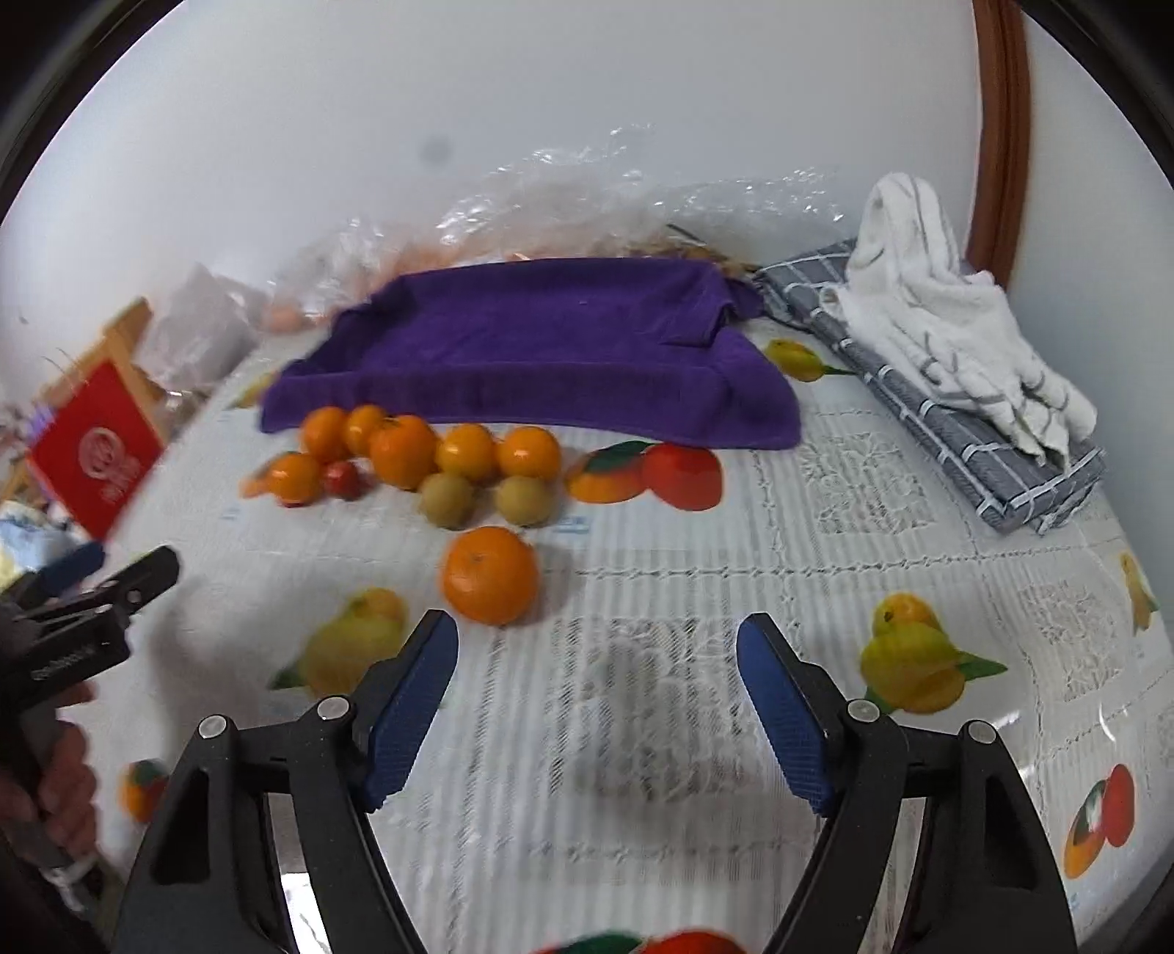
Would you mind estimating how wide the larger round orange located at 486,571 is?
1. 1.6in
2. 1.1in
1. 1.6in
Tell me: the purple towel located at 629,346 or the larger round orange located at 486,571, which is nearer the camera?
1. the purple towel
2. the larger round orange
2. the larger round orange
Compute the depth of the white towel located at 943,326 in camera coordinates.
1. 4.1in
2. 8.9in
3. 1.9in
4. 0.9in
2. 8.9in
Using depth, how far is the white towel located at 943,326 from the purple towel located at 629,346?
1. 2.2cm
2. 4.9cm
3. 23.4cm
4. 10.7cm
3. 23.4cm
